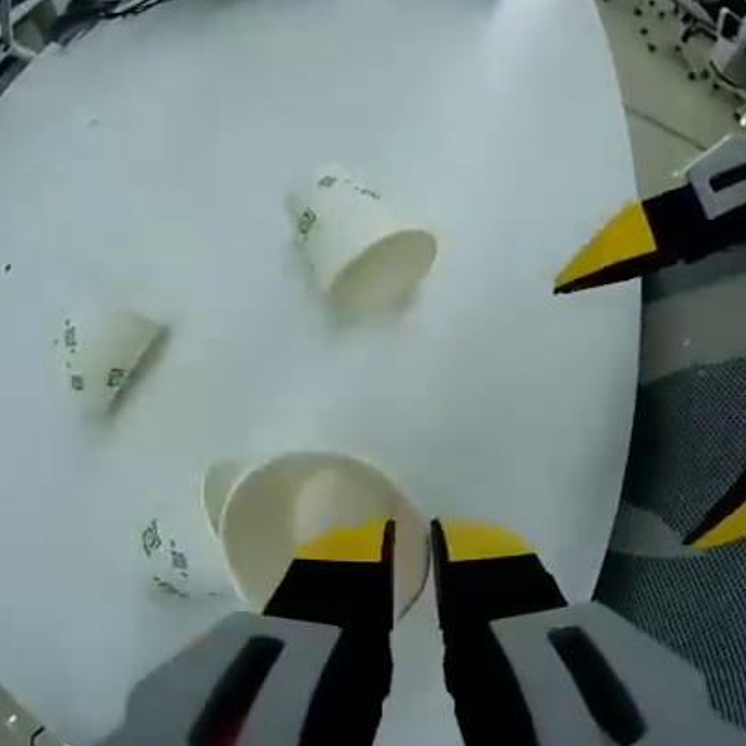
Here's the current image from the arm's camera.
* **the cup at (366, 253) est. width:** 0.06 meters
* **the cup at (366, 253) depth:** 0.19 meters
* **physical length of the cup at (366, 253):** 0.10 meters
